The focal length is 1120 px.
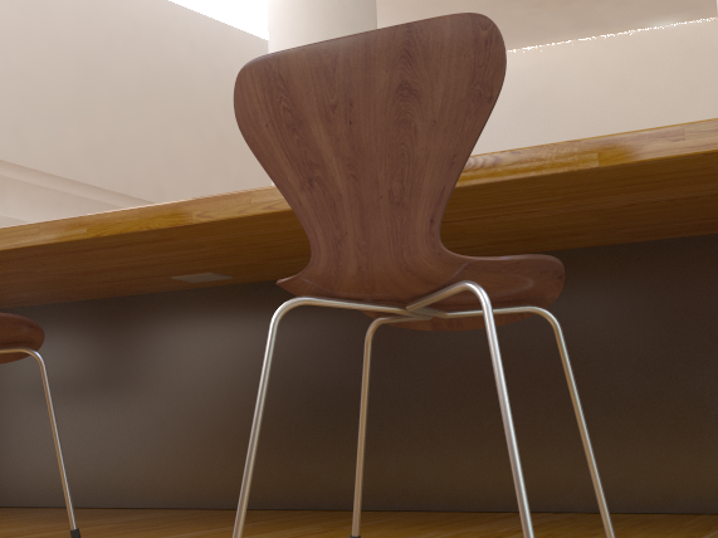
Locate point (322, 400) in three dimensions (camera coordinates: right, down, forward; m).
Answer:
(-0.09, 0.31, 2.66)

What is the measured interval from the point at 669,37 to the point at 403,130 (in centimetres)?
711

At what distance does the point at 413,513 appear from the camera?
2468mm

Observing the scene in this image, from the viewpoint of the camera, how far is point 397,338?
2.59 metres

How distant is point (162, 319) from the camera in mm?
2891

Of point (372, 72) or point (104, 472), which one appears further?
point (104, 472)

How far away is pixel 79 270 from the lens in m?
2.50

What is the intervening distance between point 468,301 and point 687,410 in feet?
3.00

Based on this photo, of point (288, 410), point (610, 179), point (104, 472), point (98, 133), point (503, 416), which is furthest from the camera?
point (98, 133)

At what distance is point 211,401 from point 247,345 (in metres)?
0.17

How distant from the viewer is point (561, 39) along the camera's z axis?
832 cm

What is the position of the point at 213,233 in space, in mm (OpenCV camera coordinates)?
(-275, -68, 2092)

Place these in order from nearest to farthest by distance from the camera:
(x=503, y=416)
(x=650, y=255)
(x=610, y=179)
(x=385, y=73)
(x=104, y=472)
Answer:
(x=503, y=416) → (x=385, y=73) → (x=610, y=179) → (x=650, y=255) → (x=104, y=472)

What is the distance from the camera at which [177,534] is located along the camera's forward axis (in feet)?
6.76

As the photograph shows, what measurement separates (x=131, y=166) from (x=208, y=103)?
0.93m

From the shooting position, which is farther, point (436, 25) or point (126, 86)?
point (126, 86)

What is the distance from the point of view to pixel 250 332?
2.77 meters

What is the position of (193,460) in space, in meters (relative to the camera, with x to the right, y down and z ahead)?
(-0.42, 0.48, 2.80)

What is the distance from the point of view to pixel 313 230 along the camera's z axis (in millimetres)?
1478

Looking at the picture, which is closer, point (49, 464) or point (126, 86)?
point (49, 464)

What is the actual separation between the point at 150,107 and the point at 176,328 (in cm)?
352

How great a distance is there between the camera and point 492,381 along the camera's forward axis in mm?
2479

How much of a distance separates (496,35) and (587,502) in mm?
1288
